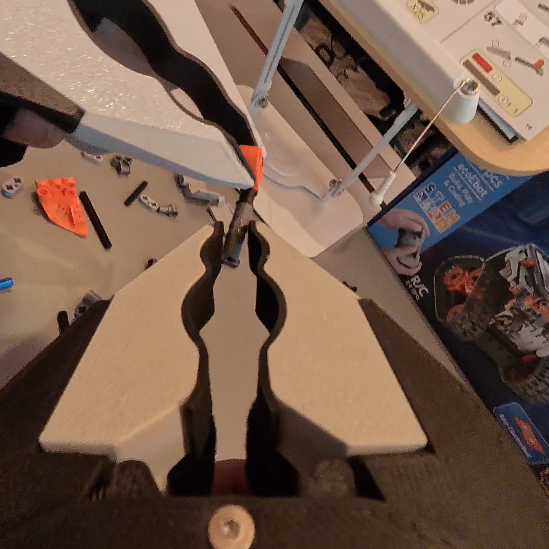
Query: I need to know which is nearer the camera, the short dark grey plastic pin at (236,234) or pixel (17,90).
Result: pixel (17,90)
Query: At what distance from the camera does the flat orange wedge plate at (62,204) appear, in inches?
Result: 9.5
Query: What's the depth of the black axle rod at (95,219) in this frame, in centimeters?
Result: 24.8
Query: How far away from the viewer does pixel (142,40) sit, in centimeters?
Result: 12.2
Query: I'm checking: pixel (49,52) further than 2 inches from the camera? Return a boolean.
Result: True
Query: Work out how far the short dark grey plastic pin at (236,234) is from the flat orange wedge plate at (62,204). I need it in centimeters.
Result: 16.6
